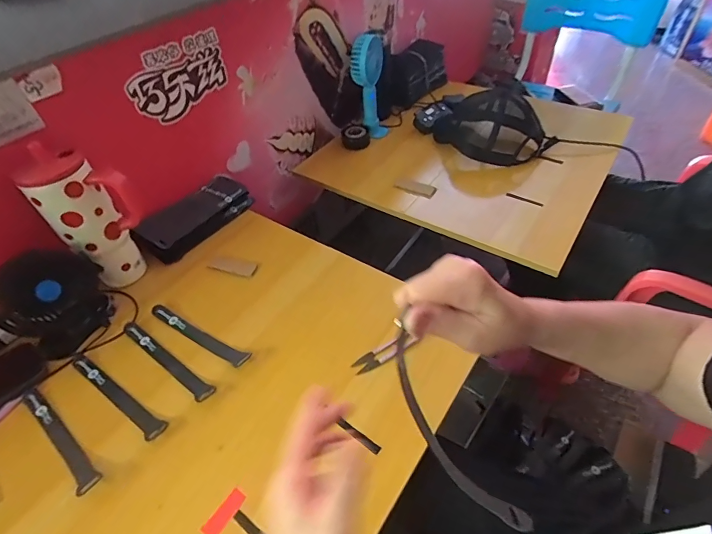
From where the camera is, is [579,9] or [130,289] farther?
[579,9]

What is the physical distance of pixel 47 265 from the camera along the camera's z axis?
0.56 meters

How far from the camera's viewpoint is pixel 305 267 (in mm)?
658

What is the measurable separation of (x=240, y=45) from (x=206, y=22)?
73mm

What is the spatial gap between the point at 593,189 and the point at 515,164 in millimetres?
247

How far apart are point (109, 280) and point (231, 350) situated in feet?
0.85

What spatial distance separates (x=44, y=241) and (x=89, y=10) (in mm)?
318

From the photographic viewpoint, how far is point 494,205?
81.8cm

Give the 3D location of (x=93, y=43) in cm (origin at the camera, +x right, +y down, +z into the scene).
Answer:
(-35.5, -30.2, 53.8)

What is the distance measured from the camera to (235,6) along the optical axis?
26.32 inches

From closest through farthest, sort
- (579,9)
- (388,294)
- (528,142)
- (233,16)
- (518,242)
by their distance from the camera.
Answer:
1. (388,294)
2. (233,16)
3. (518,242)
4. (528,142)
5. (579,9)

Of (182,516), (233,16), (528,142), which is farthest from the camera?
(528,142)

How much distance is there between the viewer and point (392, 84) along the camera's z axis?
3.406 ft

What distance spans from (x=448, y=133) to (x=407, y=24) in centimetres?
45.0

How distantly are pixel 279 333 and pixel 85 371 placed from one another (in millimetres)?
269

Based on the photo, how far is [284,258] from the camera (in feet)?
2.23

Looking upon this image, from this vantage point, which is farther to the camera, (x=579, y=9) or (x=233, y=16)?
(x=579, y=9)

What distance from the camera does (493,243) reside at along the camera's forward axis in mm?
823

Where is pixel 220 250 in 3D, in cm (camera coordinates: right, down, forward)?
(-23.5, -2.9, 69.3)

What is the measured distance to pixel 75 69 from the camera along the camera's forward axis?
1.765 ft

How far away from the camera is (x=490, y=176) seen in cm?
94.3

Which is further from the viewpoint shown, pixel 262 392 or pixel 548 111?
pixel 548 111

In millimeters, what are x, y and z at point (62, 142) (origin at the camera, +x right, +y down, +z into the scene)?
(-416, -176, 563)
